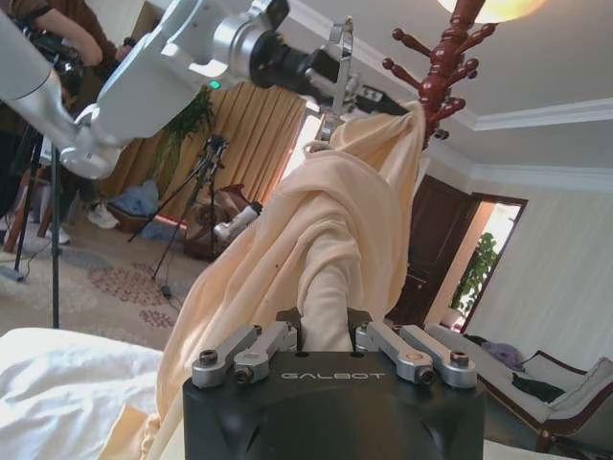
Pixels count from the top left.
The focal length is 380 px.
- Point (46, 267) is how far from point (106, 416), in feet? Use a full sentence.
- Going straight from point (106, 416) to point (46, 267) covers 6.9 feet.
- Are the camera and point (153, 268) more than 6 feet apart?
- yes
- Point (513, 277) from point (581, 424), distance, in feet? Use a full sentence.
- From point (513, 277) to point (581, 424) it is 6.3 feet.
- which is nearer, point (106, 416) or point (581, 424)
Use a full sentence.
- Of point (106, 416) and point (581, 424), the lower depth value goes to point (106, 416).
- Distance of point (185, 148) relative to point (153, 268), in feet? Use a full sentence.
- Point (153, 268) and point (185, 148) are 6.4 feet apart.
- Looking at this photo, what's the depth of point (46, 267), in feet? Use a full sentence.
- The camera sees point (46, 267) at a depth of 7.3 feet.
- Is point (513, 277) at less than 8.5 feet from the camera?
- no
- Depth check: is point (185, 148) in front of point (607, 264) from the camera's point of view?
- no
